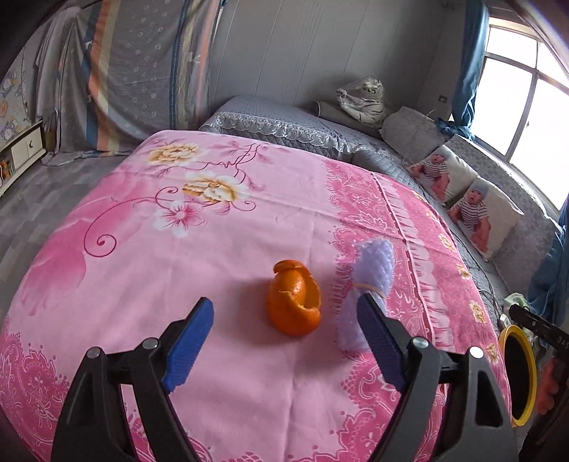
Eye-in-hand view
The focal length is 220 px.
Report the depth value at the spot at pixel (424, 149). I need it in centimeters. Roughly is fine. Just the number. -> 138
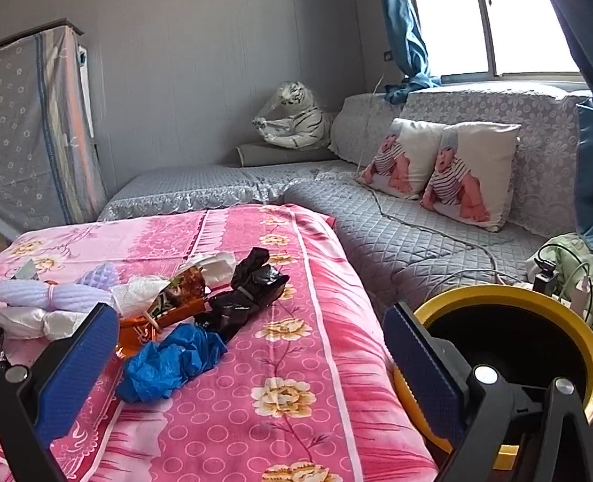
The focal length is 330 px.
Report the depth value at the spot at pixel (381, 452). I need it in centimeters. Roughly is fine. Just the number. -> 19
